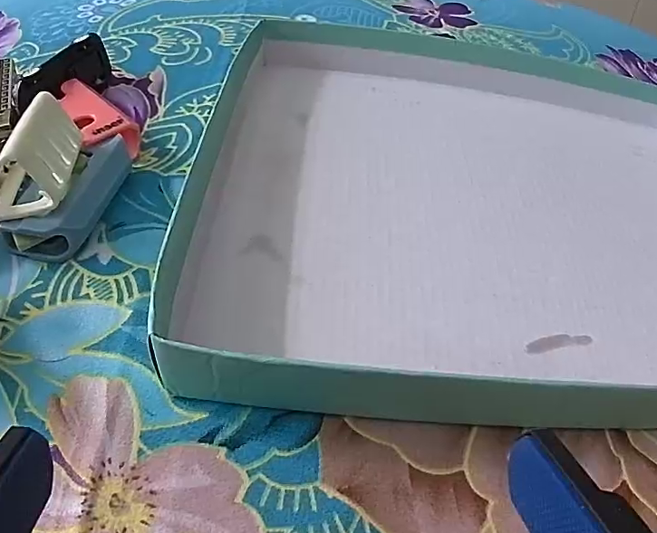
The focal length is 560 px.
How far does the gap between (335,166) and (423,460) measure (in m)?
0.144

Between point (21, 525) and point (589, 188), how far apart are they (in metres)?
0.284

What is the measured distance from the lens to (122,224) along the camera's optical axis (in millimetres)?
223

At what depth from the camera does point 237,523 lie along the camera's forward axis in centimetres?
14.5

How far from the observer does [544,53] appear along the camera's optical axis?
1.252ft

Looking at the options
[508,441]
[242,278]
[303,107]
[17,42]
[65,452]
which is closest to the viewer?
[65,452]

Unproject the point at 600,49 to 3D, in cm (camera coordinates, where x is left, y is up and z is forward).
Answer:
(-23.2, 18.2, 40.3)

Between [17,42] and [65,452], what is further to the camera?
[17,42]

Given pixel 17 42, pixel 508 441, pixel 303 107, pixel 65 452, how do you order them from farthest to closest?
pixel 17 42 → pixel 303 107 → pixel 508 441 → pixel 65 452

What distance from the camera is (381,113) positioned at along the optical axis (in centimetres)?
29.3

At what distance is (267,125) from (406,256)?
10.6 cm

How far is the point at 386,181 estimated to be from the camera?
252 millimetres

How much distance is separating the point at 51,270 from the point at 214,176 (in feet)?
0.261

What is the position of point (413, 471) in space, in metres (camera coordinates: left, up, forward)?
(-0.027, -0.063, 0.162)

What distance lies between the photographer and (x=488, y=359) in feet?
0.628

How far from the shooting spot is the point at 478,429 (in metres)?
0.174

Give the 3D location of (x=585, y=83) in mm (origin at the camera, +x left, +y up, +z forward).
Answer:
(-168, 117, 317)

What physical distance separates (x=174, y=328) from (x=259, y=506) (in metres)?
0.066

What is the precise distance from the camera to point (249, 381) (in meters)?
0.158

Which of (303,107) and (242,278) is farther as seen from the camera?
(303,107)

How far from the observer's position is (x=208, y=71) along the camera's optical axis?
0.319 meters

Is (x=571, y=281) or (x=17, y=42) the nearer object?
(x=571, y=281)

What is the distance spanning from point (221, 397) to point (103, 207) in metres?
0.103
